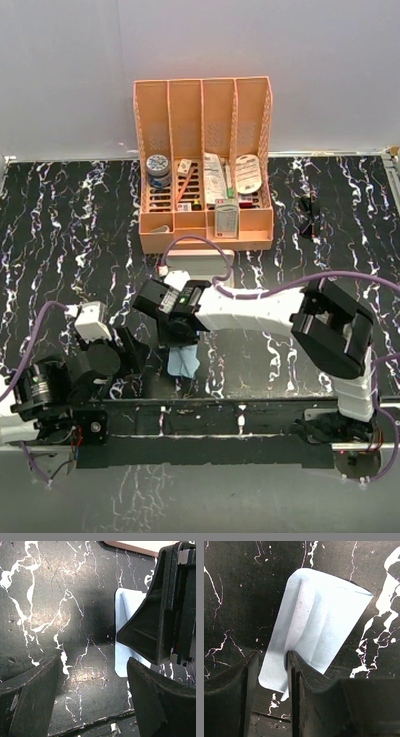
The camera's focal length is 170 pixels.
<question>What is the lateral distance, with direction, from the gripper tips to the light blue cloth at 320,629 (millimetres)? Just the number. Use signs: + is right.</question>
<answer>42</answer>
<question>How far should the end effector advance along its axis to be level with the light blue cloth at 320,629 (millimetres)? Just the number.</question>
<answer>14</answer>
